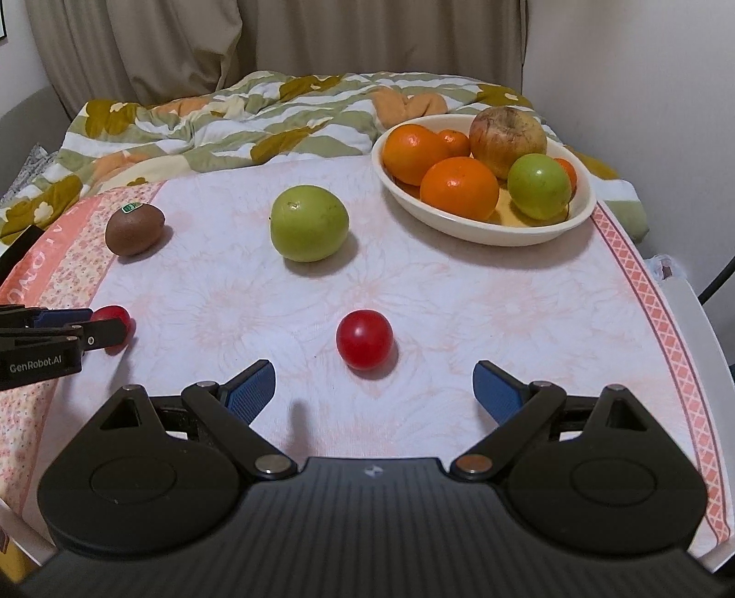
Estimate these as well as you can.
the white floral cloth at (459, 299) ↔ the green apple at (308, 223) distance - 0.11 meters
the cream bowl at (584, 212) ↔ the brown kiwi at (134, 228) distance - 0.37 meters
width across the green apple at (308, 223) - 0.05 meters
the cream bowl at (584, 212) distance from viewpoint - 0.22 meters
